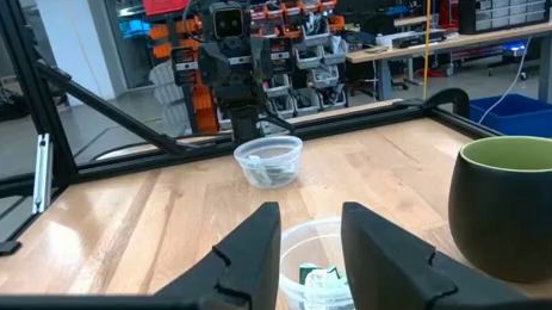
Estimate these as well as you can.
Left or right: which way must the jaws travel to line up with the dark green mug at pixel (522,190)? Right for the dark green mug at pixel (522,190).
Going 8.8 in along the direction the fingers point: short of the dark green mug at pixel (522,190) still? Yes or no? no
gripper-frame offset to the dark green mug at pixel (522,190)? Move 6.8 in right, 2.7 in down and 6.2 in forward.
